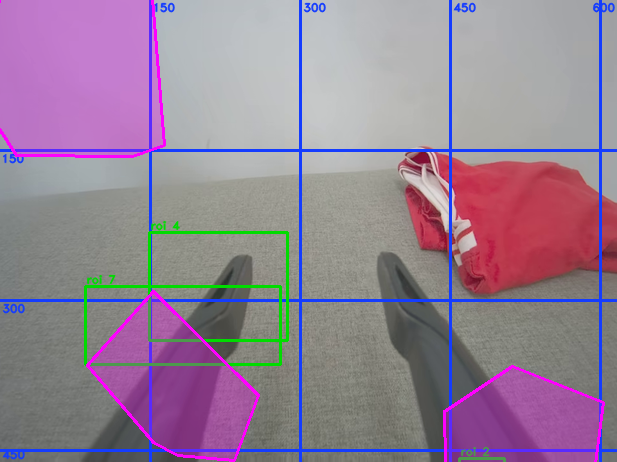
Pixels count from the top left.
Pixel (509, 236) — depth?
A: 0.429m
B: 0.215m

B

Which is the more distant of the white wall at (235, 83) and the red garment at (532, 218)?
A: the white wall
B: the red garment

A

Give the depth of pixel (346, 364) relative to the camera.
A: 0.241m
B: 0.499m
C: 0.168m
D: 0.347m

C

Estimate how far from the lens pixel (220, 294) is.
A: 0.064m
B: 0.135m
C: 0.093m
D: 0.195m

C

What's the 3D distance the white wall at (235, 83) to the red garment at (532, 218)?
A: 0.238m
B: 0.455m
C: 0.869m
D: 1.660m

B

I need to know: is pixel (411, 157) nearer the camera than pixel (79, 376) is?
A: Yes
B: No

B

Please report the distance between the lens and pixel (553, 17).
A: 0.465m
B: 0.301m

A

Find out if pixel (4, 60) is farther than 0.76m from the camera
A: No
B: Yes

A

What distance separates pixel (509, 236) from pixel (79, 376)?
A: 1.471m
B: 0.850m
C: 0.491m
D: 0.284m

D

